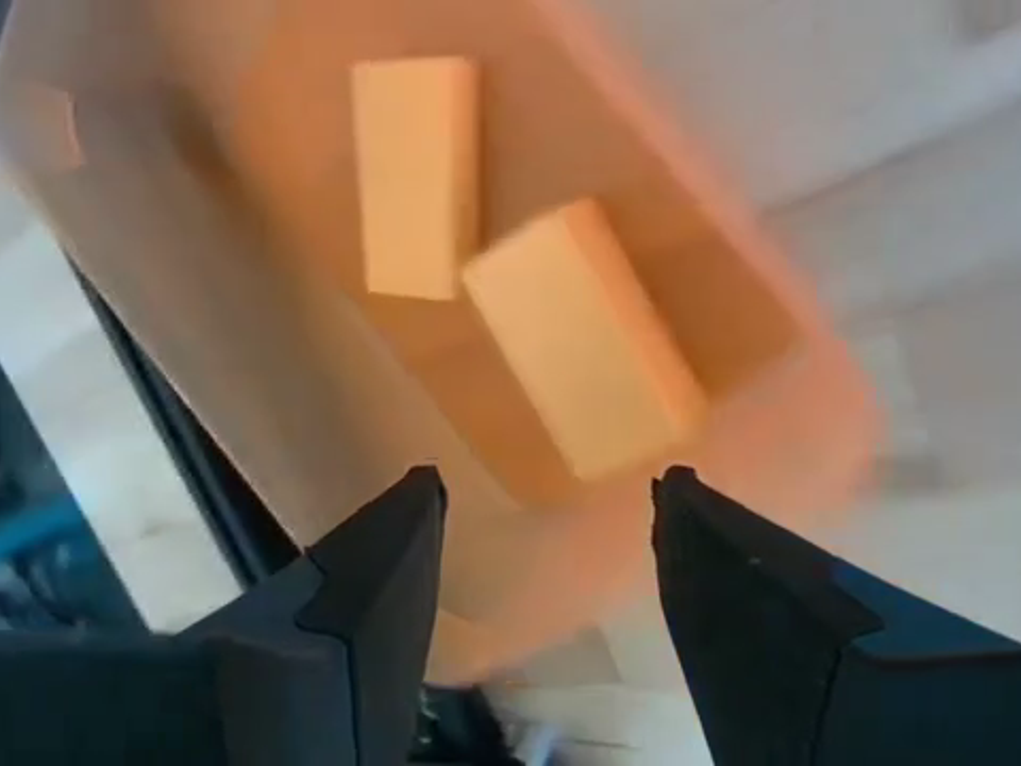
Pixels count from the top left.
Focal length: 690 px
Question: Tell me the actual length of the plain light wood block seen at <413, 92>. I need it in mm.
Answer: 60 millimetres

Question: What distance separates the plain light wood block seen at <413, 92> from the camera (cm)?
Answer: 17.0 centimetres

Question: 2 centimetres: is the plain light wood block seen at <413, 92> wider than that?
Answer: yes

